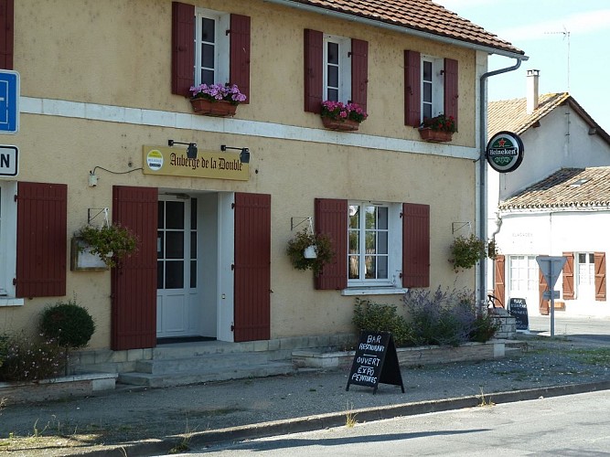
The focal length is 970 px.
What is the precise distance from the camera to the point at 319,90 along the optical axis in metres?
16.0

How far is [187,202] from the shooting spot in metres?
15.3

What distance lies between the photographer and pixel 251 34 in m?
15.1

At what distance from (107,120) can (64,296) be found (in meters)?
2.48

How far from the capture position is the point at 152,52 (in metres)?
13.8

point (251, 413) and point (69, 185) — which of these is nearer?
point (251, 413)

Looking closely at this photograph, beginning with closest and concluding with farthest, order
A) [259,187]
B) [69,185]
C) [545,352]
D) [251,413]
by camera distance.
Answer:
[251,413]
[69,185]
[259,187]
[545,352]

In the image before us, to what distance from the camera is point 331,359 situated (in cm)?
1520

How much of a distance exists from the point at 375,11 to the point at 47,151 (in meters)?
6.74

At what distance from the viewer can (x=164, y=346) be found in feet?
46.1

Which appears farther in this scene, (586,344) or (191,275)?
(586,344)

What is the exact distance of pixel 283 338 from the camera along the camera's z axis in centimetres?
1548

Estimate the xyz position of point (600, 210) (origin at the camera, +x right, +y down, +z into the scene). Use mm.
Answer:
(9415, -568, 31031)

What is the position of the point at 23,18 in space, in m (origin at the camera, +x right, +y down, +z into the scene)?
(-3.61, -2.69, 12.47)

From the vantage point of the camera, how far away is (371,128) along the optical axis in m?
16.9

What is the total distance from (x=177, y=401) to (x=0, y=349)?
2166mm

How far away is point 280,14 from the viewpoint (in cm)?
1554

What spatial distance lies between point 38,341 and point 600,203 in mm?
22394

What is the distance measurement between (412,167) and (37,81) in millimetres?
7471

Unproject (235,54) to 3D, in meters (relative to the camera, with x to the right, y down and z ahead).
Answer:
(-1.05, -2.64, 14.74)

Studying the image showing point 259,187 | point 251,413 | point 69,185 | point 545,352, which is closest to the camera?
point 251,413

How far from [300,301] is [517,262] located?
19914mm
